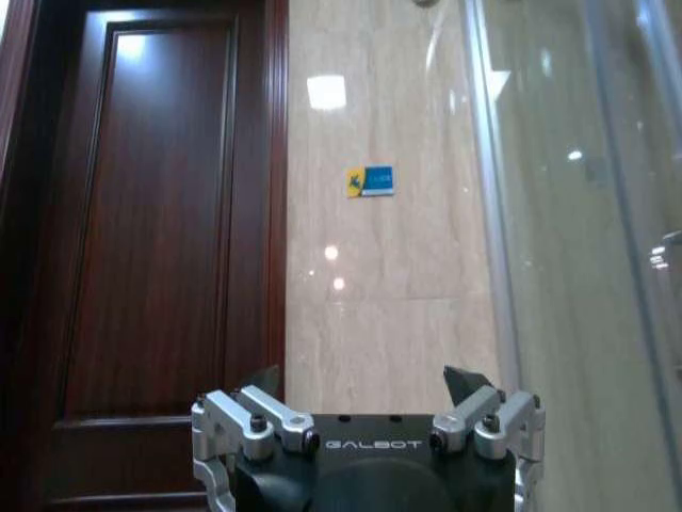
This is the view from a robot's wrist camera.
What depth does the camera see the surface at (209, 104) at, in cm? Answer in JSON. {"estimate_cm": 106.0}
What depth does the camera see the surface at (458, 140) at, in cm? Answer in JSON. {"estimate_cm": 92.5}
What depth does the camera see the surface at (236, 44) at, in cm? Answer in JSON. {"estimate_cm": 110.1}
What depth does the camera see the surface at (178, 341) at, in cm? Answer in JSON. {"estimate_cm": 91.6}
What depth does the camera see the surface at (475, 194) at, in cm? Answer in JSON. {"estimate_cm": 89.2}
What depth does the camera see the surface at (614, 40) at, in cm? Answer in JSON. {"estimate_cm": 50.5}
